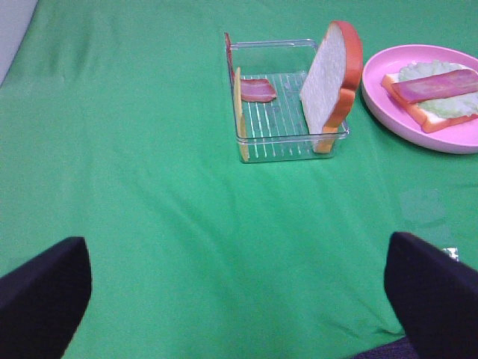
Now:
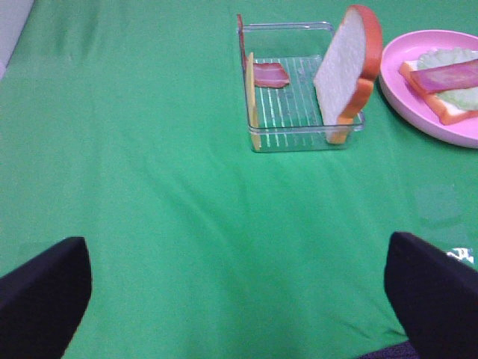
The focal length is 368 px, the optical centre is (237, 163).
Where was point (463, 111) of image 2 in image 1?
[443, 119]
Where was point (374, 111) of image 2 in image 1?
[358, 121]
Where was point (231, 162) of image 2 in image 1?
[221, 173]
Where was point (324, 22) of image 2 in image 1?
[308, 39]
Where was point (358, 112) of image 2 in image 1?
[342, 121]
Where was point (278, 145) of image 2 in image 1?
[266, 155]
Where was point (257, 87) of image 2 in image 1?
[245, 101]
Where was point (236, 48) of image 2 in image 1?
[224, 65]
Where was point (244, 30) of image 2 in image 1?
[232, 48]
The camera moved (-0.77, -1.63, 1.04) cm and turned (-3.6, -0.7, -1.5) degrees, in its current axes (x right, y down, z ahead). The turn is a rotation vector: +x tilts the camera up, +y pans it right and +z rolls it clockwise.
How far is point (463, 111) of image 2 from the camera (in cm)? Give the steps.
In image 1: (443, 119)
Lens distortion: small
Corrected for the turn = (443, 119) rotated by (3.6, 0.7, 1.5) degrees = (452, 101)
Shift in x = 452 − 463 = -11 px
Pixels from centre = 452 − 237 = 215 px
Depth = (focal length × move right − pixels from centre × move ahead) ÷ shift = (368 × (-0.77) − 215 × 1.04) ÷ (-11) = (-283.36 − 223.6) ÷ (-11) = -506.96 ÷ (-11) = 46.1 cm
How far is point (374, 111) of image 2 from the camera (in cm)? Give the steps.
In image 1: (358, 121)
Lens distortion: small
Corrected for the turn = (358, 121) rotated by (3.6, 0.7, 1.5) degrees = (365, 100)
Shift in y = 100 − 111 = -11 px
Pixels from centre = 100 − 163 = -63 px
Depth = (focal length × move down − pixels from centre × move ahead) ÷ shift = (368 × (-1.63) − (-63) × 1.04) ÷ (-11) = (-599.84 − (-65.52)) ÷ (-11) = -534.32 ÷ (-11) = 48.6 cm
